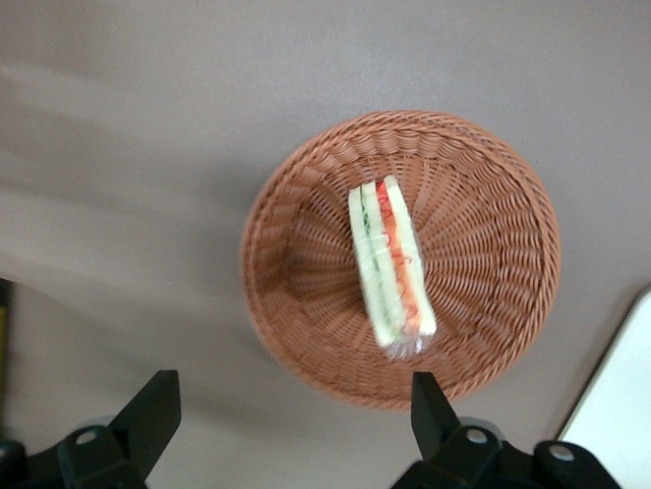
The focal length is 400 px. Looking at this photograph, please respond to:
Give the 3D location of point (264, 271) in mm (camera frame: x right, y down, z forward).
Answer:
(-62, 21, 389)

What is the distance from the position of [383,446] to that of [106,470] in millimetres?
459

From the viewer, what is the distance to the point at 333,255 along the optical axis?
1.329 feet

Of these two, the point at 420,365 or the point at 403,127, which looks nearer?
the point at 403,127

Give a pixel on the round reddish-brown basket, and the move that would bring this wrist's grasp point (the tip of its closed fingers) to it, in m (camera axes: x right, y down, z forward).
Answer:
(295, 234), offset (-0.021, -0.068, 0.239)

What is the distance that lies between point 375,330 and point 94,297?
33.0 cm

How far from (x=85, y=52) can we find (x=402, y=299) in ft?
1.21

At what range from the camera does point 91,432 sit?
0.11 m

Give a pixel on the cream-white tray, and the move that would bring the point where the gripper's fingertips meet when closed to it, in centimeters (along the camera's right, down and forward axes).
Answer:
(620, 409), offset (35.0, 13.1, 29.0)

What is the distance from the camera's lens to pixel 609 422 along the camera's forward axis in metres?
0.46

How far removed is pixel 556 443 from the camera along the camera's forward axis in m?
0.10

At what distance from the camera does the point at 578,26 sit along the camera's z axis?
35.0 centimetres

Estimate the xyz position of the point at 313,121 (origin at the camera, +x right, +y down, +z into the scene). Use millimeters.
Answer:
(-14, -124, 381)

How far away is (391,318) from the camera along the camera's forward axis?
0.988 ft

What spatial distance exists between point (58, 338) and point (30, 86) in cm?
27.4

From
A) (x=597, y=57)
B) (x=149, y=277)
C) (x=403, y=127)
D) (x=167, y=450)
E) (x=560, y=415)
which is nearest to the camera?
(x=403, y=127)

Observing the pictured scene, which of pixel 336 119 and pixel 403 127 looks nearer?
pixel 403 127

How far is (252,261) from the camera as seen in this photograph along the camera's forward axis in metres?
0.37

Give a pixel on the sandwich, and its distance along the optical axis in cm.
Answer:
(392, 271), 31.8 cm

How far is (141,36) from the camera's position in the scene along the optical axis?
0.36 meters
